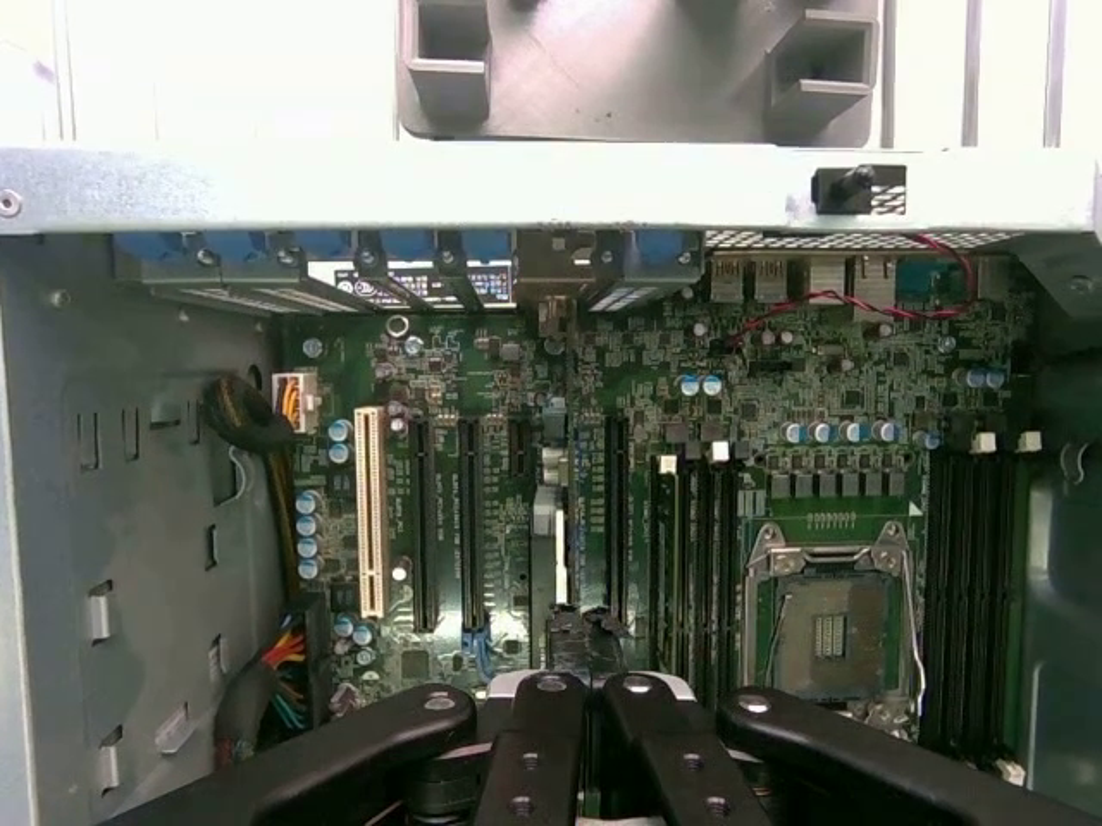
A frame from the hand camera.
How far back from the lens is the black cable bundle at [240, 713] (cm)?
22.5cm from the camera.

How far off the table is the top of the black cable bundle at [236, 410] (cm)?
It reaches 6.7cm.

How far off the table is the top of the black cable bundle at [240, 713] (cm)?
It reaches 6.0cm.

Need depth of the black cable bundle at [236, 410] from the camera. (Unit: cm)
Looks like 21.9cm.

